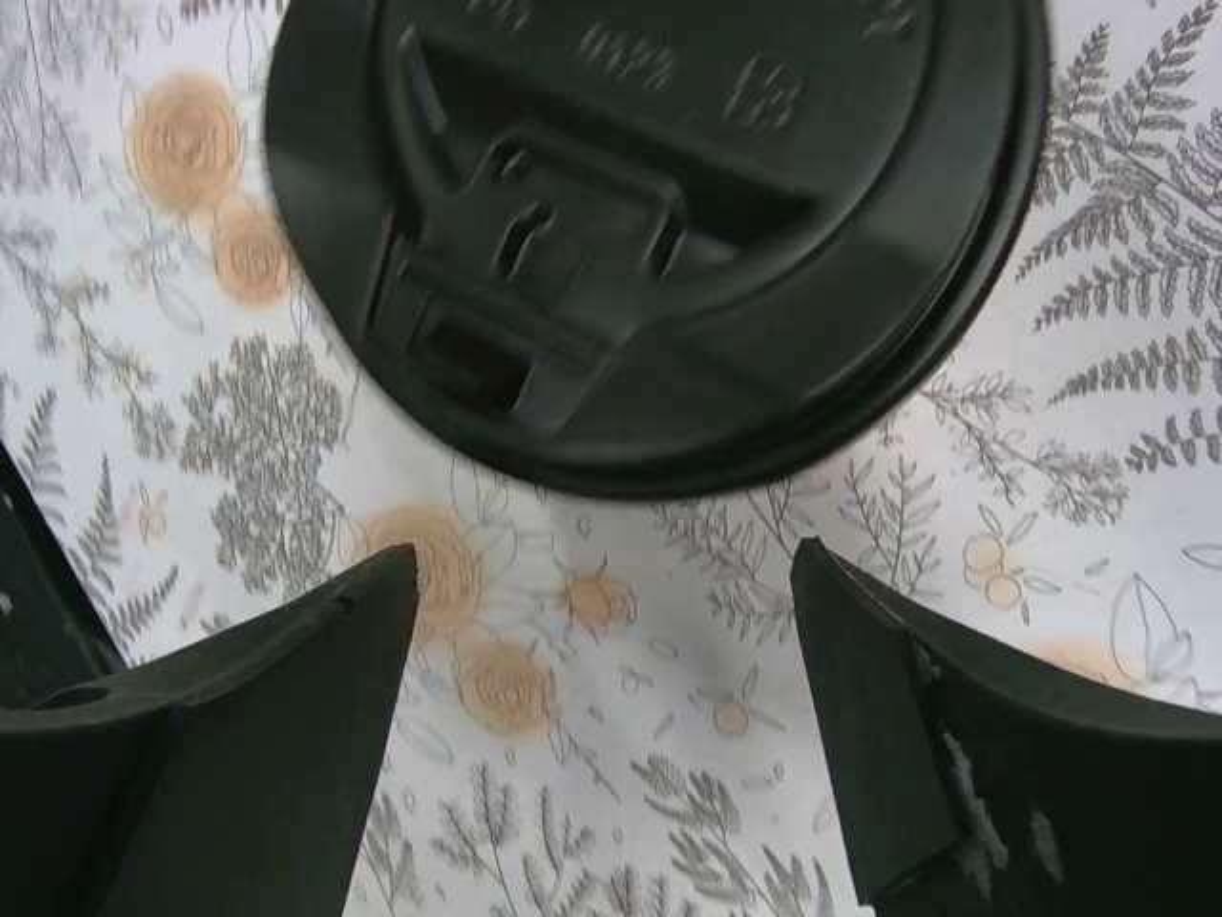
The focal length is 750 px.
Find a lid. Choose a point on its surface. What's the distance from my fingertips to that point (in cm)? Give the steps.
Where the fingertips would meet: at (604, 563), depth ≈ 14.9 cm
Lid: at (646, 249), depth ≈ 7.8 cm
Forward = object depth - fingertip depth = 7.8 - 14.9 = -7.1 cm
Right of the fingertips ≈ 0.5 cm
Down from the fingertips ≈ -4.2 cm
Total distance = √(forward² + right² + down²) = √((-7.1)² + 0.5² + (-4.2)²) = 8.3 cm
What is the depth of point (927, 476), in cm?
18.5
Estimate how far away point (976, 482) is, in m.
0.18
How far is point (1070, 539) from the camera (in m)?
0.18
